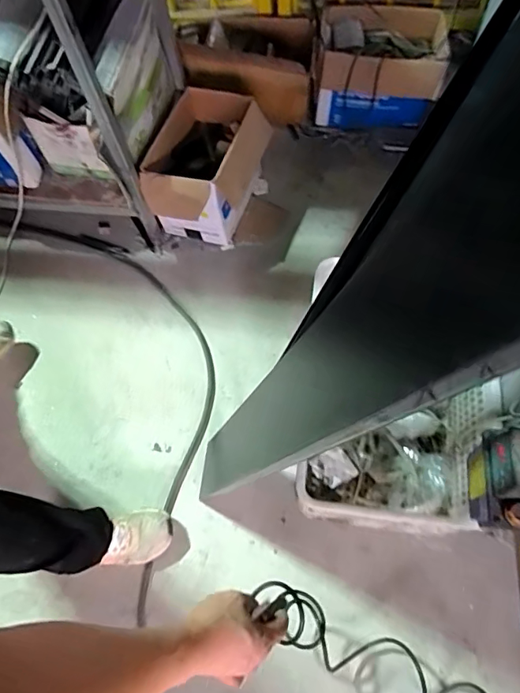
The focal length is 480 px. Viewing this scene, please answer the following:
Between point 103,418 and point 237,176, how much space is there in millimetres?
782

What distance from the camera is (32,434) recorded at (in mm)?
1207

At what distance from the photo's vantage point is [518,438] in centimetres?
63.9

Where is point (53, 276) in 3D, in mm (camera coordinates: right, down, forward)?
(-620, -208, 1427)

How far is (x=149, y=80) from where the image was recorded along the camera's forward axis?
4.205 ft

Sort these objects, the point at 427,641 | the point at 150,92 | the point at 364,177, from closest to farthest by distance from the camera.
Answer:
the point at 427,641 → the point at 150,92 → the point at 364,177

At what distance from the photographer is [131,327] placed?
4.402 feet

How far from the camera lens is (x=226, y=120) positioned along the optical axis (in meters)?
1.399

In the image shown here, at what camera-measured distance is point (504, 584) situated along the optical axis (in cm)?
98.3

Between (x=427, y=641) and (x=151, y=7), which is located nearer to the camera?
(x=427, y=641)

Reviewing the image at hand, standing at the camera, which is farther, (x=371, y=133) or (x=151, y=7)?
(x=371, y=133)

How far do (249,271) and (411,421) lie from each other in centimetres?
60.1

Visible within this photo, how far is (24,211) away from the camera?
148.1cm

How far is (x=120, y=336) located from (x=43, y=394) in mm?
256

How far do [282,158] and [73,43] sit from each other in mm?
770

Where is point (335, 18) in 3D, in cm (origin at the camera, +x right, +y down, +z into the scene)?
(22.9, -100.0, 151.0)

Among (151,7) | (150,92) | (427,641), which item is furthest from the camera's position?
(150,92)

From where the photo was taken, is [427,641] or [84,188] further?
[84,188]

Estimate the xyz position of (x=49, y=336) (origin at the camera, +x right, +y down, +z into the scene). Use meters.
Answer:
(-0.592, -0.027, 1.332)

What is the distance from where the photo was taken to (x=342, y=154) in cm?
156.3

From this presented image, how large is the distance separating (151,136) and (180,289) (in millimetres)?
436

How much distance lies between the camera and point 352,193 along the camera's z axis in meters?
1.489

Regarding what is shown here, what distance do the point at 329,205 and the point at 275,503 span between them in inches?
35.90
